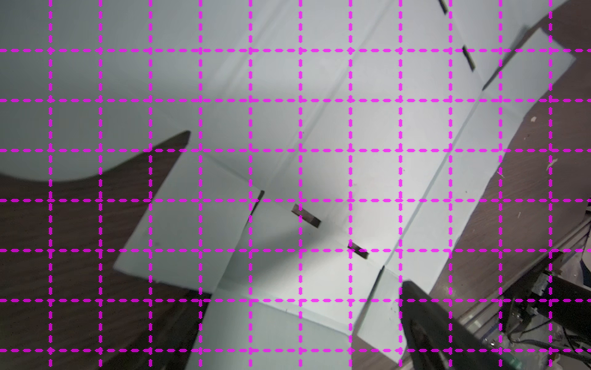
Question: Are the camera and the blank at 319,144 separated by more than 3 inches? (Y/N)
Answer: Y

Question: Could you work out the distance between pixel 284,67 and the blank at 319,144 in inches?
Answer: ~1.5 inches

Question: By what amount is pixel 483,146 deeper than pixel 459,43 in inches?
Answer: ~1.6 inches

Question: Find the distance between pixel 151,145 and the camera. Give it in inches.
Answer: ~3.0 inches

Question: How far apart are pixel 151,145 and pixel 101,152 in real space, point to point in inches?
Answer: ~0.6 inches

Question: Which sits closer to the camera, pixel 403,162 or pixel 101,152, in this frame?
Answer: Pixel 101,152

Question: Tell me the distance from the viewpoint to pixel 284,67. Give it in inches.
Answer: ~3.5 inches

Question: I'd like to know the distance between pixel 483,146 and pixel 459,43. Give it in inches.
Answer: ~3.4 inches

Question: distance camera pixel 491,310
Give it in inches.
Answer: ~11.4 inches

